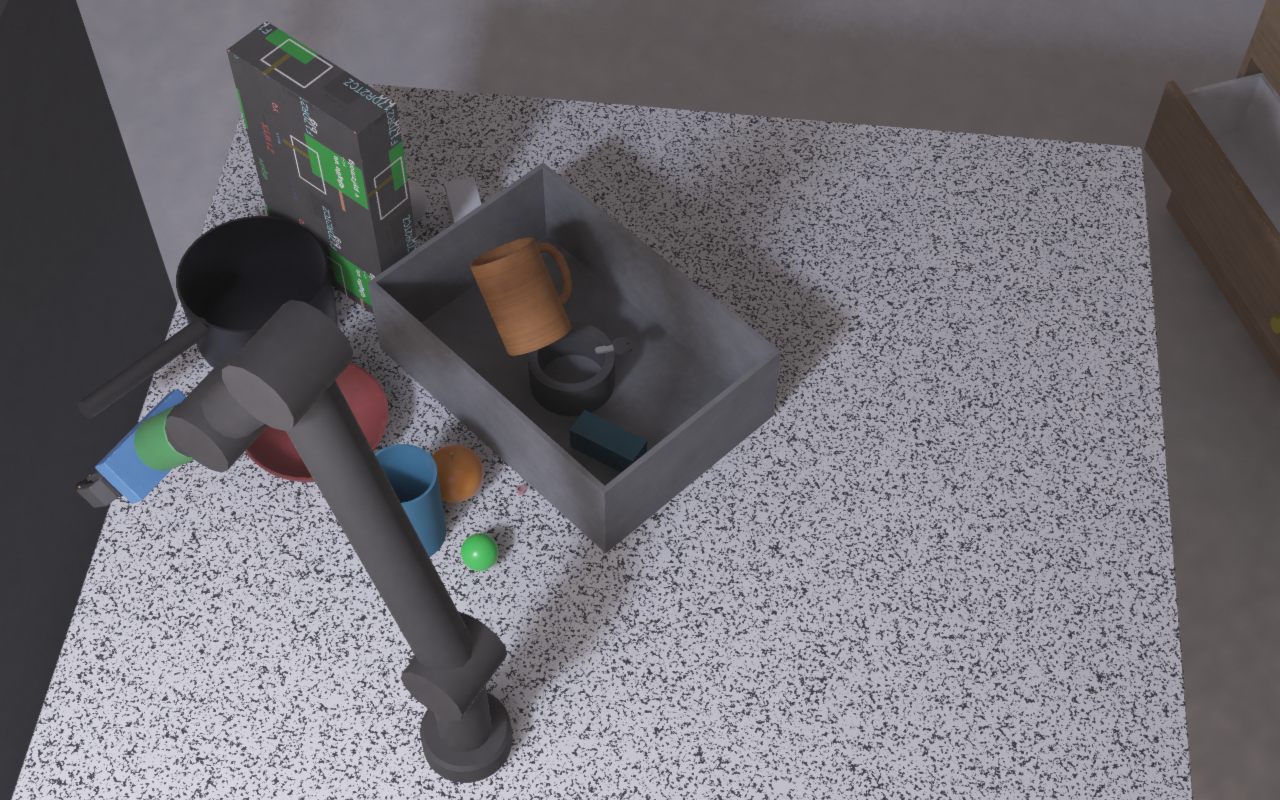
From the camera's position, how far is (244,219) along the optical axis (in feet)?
6.616

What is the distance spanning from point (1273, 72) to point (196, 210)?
5.720 ft

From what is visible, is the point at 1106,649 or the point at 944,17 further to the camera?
the point at 944,17

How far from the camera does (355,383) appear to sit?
196.7 cm

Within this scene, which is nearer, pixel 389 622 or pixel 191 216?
pixel 389 622

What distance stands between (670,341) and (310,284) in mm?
433

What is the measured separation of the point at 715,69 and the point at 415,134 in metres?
1.066

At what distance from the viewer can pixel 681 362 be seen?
2.015m

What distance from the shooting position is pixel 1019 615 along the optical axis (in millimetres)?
1830

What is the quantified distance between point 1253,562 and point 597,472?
1162 millimetres

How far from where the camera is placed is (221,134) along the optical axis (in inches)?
120.80

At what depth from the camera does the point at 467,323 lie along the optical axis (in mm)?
2046

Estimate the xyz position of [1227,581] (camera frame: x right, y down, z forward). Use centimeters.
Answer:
(85.7, 26.5, 256.0)

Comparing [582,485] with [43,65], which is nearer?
[582,485]

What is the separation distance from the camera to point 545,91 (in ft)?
10.283

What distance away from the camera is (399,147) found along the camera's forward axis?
1860mm

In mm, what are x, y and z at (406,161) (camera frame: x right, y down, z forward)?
(-292, -299, 2199)
